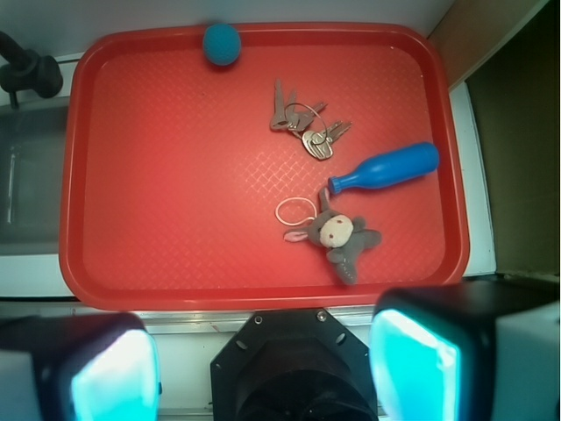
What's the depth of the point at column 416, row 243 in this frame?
about 30.2 cm

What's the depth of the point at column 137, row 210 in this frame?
about 30.5 cm

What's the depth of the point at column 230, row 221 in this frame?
about 30.5 cm

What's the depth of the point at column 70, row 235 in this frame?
about 28.8 cm

